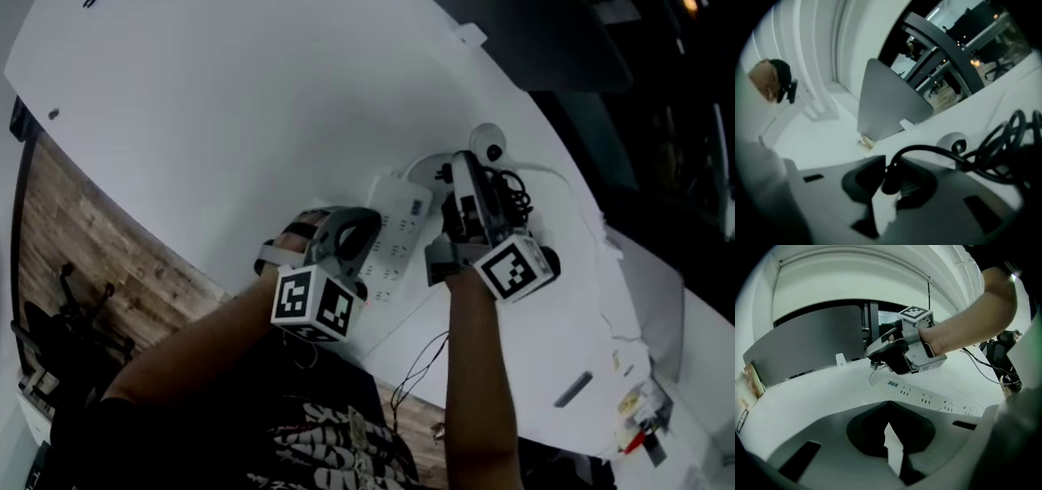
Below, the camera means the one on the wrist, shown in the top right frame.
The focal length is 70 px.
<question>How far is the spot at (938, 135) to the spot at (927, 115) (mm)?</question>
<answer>69 millimetres.</answer>
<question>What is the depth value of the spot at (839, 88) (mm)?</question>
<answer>828 millimetres.</answer>
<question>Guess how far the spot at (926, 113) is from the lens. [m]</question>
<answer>0.194 metres.</answer>
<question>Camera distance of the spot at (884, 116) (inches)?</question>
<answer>12.2 inches.</answer>
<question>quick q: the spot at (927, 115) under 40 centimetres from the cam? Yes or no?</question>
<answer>Yes.</answer>
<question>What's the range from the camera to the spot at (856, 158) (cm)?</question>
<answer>129.6 centimetres.</answer>
